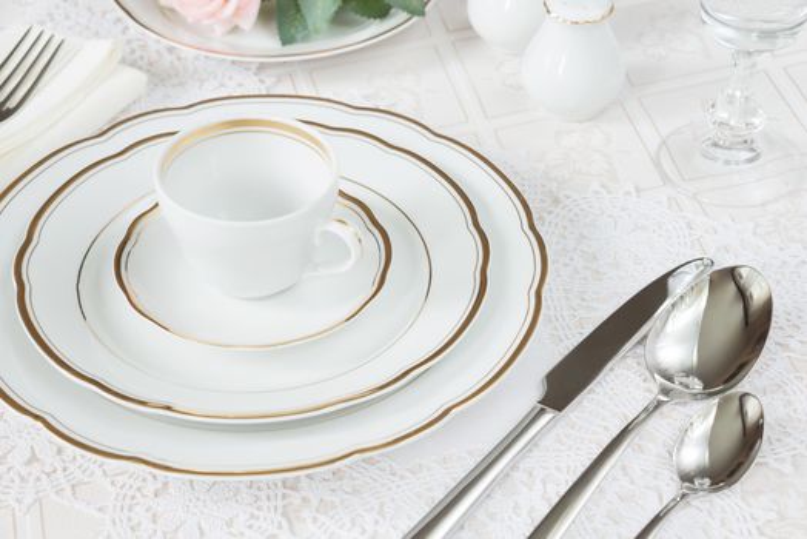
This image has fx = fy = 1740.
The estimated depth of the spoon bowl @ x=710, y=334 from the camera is 733 millimetres.
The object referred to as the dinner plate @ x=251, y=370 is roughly 191 millimetres long.
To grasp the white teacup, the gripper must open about 77 millimetres.
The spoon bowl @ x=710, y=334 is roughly 43 millimetres across.
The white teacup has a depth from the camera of 761 millimetres.
